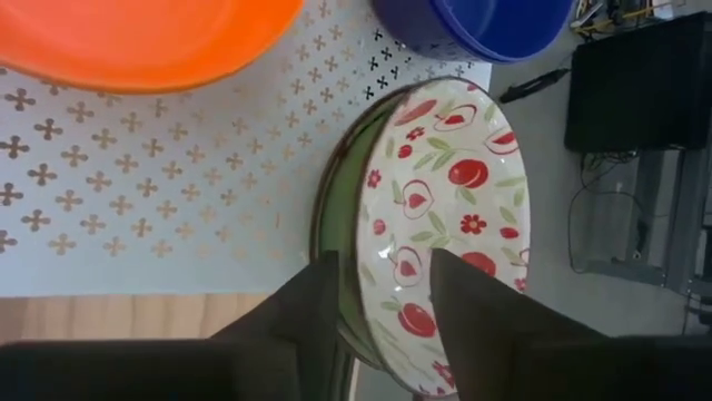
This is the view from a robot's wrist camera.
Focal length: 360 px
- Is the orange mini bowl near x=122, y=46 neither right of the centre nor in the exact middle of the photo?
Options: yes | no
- yes
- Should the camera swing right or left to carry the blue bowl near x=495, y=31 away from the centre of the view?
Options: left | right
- left
